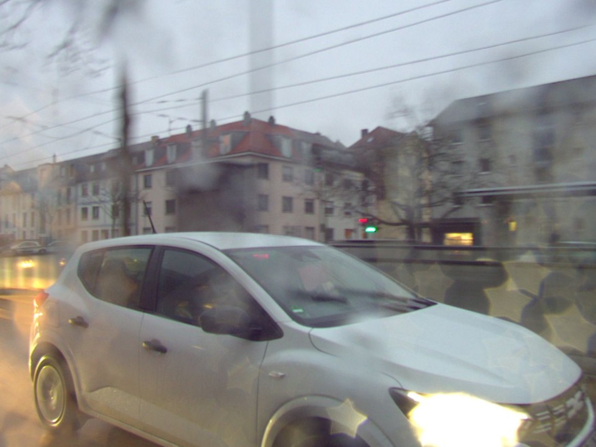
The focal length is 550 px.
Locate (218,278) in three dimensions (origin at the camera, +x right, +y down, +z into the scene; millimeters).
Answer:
(-667, 449, 4596)

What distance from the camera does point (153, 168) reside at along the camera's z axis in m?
62.1

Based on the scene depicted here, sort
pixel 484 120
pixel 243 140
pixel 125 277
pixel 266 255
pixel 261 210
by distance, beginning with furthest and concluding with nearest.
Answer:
pixel 243 140 > pixel 484 120 > pixel 261 210 > pixel 266 255 > pixel 125 277

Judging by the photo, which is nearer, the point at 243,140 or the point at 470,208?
the point at 470,208

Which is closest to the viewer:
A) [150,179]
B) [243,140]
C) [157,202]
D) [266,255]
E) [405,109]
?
[266,255]

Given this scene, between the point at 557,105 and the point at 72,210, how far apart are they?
197 feet

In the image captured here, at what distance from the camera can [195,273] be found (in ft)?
13.5

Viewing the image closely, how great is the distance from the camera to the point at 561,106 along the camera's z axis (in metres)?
42.8

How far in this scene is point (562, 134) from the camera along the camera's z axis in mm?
43025

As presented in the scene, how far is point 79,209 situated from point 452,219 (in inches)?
2002

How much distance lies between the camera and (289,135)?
62957 mm

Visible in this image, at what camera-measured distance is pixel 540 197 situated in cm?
1672

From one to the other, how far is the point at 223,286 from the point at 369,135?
77088 millimetres

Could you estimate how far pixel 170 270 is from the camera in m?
3.58

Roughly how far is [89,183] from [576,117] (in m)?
56.3

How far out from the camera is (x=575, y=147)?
42411mm

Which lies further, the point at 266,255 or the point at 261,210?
the point at 261,210

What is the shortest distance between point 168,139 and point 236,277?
6697 centimetres

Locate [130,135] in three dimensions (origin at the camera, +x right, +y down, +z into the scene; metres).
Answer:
(-3.08, -1.57, 10.01)

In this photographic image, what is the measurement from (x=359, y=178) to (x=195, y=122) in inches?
425

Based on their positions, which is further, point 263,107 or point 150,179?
point 150,179

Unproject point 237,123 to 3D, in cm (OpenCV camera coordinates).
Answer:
(-676, -1078, 6117)

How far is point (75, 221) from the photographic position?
73870 mm
